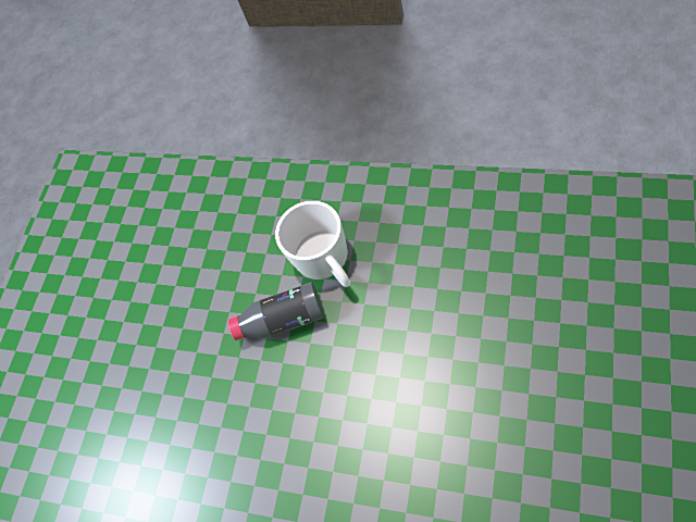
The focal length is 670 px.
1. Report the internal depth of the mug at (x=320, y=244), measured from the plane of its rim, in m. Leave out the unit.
0.07
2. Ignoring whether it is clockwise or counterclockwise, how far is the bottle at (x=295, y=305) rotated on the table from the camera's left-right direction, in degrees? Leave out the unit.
16
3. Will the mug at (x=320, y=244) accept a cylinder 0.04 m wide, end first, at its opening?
yes
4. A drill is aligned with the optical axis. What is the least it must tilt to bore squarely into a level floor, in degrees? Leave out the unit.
29
